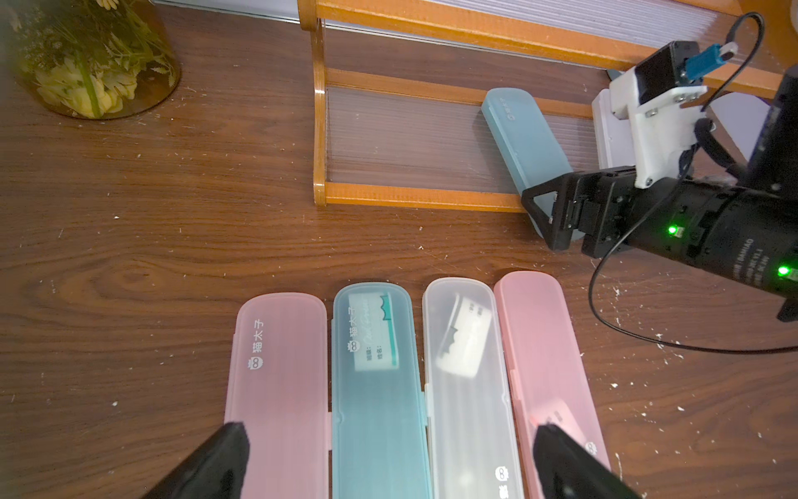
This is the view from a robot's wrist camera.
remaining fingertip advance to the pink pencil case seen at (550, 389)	12 cm
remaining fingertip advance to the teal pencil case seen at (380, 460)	7 cm
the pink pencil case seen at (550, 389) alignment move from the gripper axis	Right by 14 cm, down by 12 cm
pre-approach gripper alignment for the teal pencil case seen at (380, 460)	Left by 1 cm, down by 13 cm
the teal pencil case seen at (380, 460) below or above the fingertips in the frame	Below
